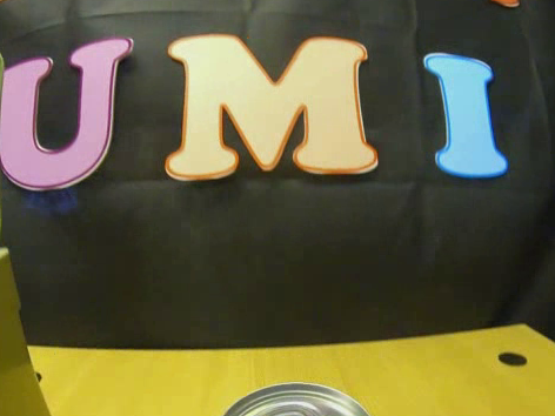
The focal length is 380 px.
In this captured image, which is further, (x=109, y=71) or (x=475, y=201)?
(x=475, y=201)

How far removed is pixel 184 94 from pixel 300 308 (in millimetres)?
477

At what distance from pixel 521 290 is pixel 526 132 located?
0.380m

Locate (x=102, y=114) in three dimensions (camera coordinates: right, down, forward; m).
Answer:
(-0.300, -0.197, 0.591)

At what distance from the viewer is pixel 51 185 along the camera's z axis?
1.959ft

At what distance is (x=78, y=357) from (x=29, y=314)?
0.585ft

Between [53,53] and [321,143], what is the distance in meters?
0.557

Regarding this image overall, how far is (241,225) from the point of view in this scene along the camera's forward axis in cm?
63.1

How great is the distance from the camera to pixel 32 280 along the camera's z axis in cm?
61.8

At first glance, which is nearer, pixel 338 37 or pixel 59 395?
pixel 59 395

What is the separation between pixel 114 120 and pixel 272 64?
0.945 ft

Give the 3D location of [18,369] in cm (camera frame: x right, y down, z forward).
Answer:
(-19.1, 11.7, 19.9)

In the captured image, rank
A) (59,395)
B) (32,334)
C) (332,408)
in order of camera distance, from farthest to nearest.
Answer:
(32,334), (59,395), (332,408)

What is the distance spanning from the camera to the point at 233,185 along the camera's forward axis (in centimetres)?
62.3

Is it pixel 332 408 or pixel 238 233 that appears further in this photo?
pixel 238 233

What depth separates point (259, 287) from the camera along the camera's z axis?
0.645 m

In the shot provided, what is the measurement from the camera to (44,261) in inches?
24.22

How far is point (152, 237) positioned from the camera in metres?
0.621

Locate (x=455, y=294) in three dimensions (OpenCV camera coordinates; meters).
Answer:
(0.358, 0.185, 0.673)

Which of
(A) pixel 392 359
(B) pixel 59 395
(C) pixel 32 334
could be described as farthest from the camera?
(C) pixel 32 334

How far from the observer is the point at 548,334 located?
0.604 m

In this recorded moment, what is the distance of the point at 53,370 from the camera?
19.45 inches

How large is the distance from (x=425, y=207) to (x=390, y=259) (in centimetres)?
12.6
